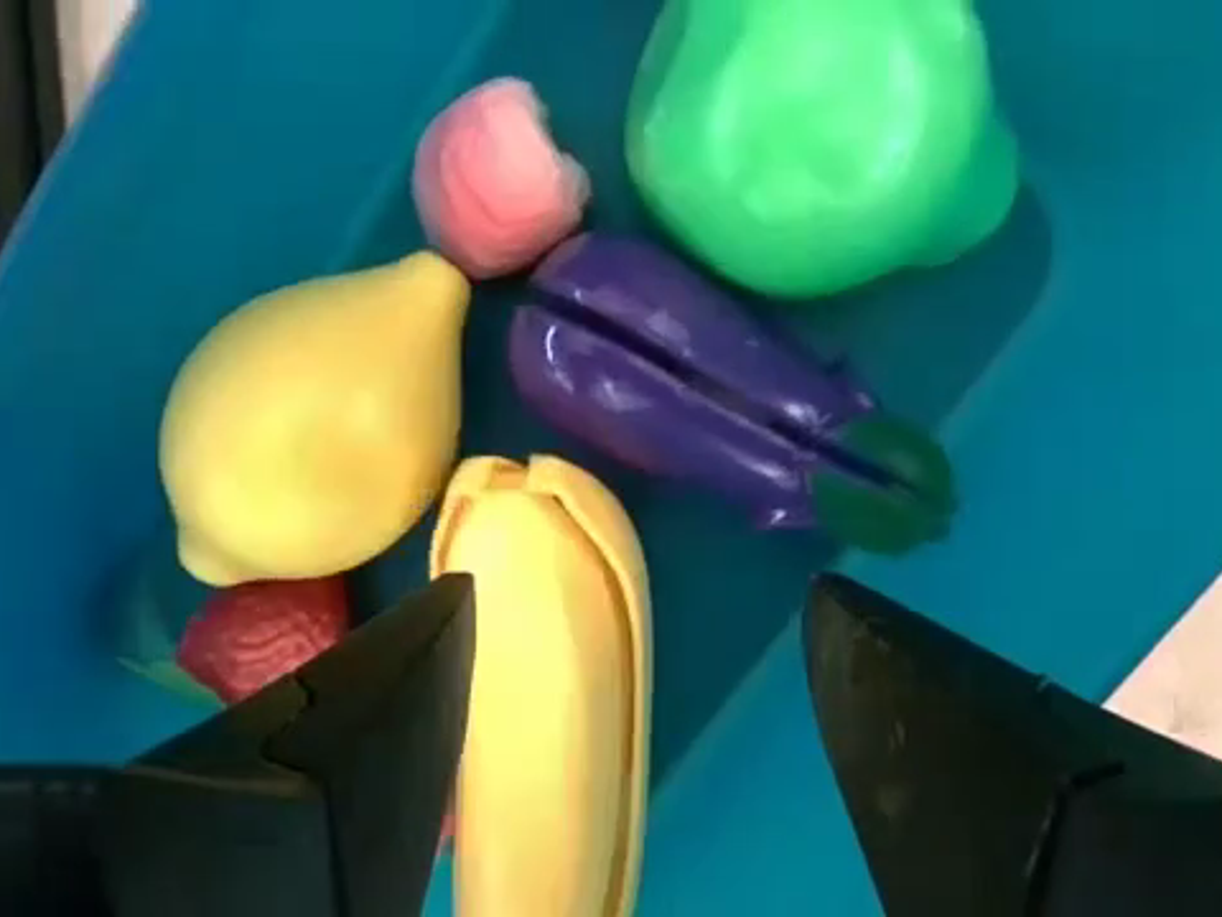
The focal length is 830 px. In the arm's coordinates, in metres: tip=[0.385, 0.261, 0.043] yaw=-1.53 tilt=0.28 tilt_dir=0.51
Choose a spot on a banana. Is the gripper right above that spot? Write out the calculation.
Banana: at (538, 533)
Going straight down, the gripper lands at: (650, 586)
Offset right in the image ≈ -0.016 m
Offset up in the image ≈ 0.010 m
Image right, in the arm's axes = (cos(yaw), sin(yaw)) = (cos(-1.53), sin(-1.53)) = (0.041, -0.999)
Image up, in the arm's axes = (-sin(yaw), cos(yaw)) = (0.999, 0.041)
Move = offset right × image right + offset up × image up = -0.016 × (0.041, -0.999) + 0.010 × (0.999, 0.041) = (0.009, 0.016) m
New position = tip + move = (0.385, 0.261) + (0.009, 0.016) = (0.394, 0.277) m
Length of the move = √(0.009² + 0.016²) = 0.018 m
Lined up (within 0.02 m)? 0.018 < 0.02, so yes
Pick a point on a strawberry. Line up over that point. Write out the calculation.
Strawberry: at (271, 622)
Going straight down, the gripper lands at: (650, 586)
Offset right in the image ≈ -0.062 m
Offset up in the image ≈ -0.008 m
Image right, in the arm's axes = (cos(yaw), sin(yaw)) = (cos(-1.53), sin(-1.53)) = (0.041, -0.999)
Image up, in the arm's axes = (-sin(yaw), cos(yaw)) = (0.999, 0.041)
Move = offset right × image right + offset up × image up = -0.062 × (0.041, -0.999) + (-0.008) × (0.999, 0.041) = (-0.011, 0.062) m
New position = tip + move = (0.385, 0.261) + (-0.011, 0.062) = (0.374, 0.323) m
Length of the move = √((-0.011)² + 0.062²) = 0.063 m
Lined up before the move (within 0.02 m)? 0.063 ≥ 0.02, so no
